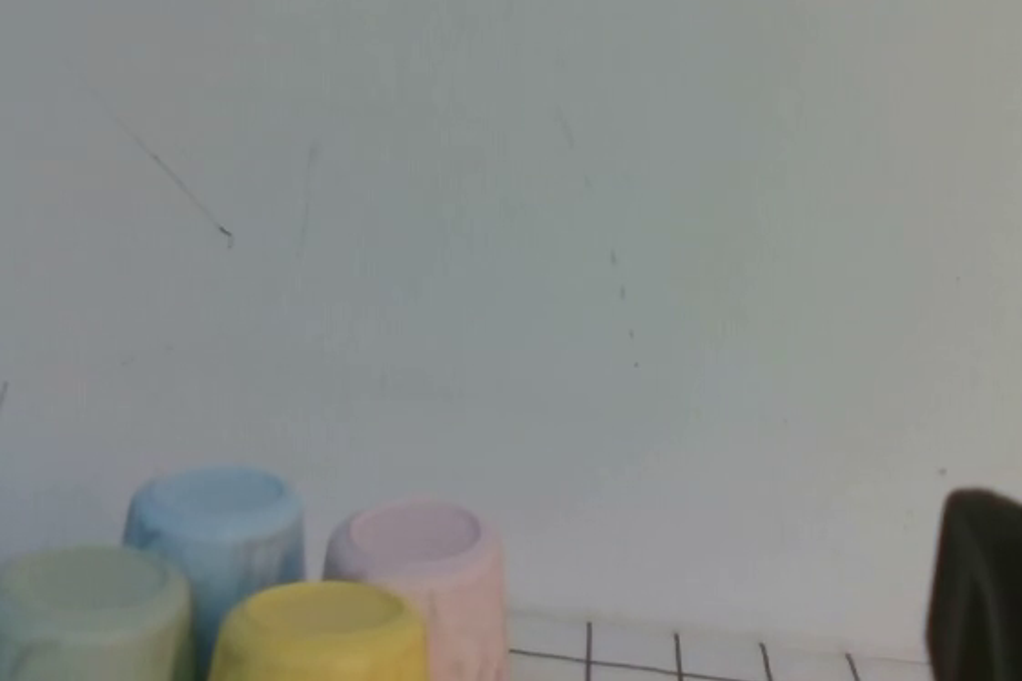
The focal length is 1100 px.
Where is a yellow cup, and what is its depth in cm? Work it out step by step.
Pixel: (310, 630)
Edge pixels: (221, 632), (423, 632)
Apparent size = 423 - 221 = 202 px
True size ≈ 5.4 cm
Depth = focal length × true size / apparent size = 1100 × 5.4 / 202 = 29.4 cm
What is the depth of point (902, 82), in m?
0.550
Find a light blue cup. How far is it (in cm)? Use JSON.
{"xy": [224, 521], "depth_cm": 36.0}
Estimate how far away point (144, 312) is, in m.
0.599
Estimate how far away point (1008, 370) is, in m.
0.582
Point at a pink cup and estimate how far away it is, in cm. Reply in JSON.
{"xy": [430, 552], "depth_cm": 34.8}
